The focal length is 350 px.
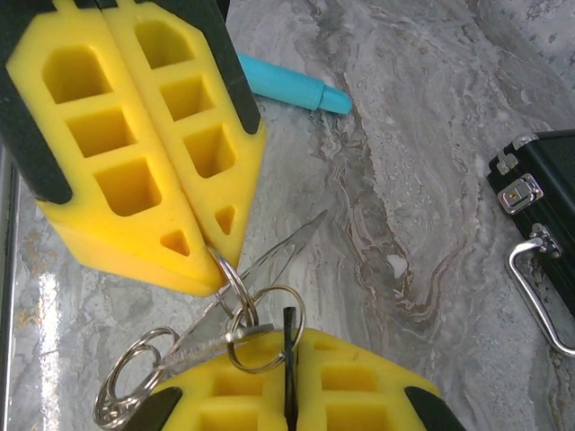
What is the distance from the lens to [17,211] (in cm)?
26.6

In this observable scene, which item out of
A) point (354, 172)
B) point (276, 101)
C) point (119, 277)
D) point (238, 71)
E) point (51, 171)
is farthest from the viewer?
point (276, 101)

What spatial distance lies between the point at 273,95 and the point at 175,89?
0.304m

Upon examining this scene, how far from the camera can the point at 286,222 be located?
308mm

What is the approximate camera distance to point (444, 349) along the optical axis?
0.917 feet

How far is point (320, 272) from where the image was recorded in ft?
0.955

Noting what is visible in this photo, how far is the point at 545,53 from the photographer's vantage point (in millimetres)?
572

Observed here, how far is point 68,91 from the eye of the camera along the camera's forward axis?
72 millimetres

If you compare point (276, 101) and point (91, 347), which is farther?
point (276, 101)

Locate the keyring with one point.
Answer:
(243, 310)

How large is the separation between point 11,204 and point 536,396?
43.8 centimetres

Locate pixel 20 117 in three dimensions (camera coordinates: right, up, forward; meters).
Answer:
(-0.048, 0.018, 0.062)

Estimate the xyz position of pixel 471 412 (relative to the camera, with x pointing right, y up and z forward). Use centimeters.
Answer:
(13.6, -14.7, 25.9)

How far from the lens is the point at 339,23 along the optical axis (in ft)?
1.581

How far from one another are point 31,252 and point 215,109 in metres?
0.248

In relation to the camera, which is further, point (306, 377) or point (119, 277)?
point (119, 277)

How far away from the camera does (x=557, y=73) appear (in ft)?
1.842

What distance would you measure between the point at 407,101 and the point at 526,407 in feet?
1.087

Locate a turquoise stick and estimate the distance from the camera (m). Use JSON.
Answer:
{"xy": [287, 83], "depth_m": 0.356}
